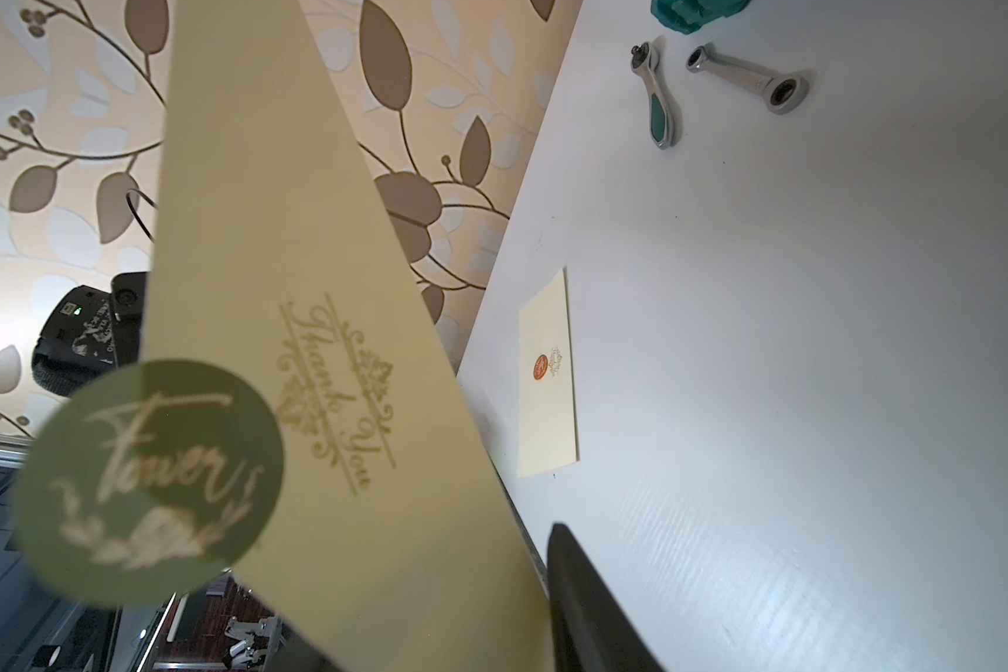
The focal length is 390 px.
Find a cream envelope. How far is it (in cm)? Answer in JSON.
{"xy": [550, 452], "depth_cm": 42.1}
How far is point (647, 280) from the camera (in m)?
0.345
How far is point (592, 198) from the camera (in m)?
0.462
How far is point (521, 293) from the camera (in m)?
0.586
